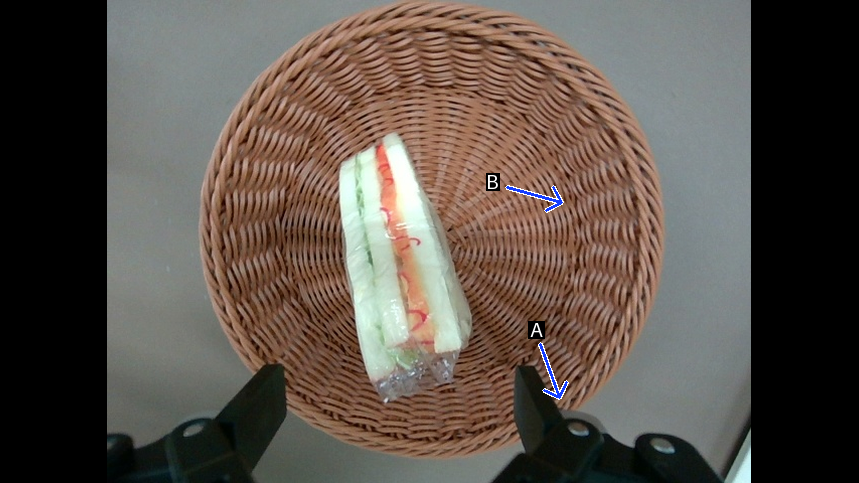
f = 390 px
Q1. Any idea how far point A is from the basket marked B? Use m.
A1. approx 0.13 metres

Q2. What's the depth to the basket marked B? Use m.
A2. Depth: 0.28 metres.

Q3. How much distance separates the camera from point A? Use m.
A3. Point A sits about 0.26 metres away.

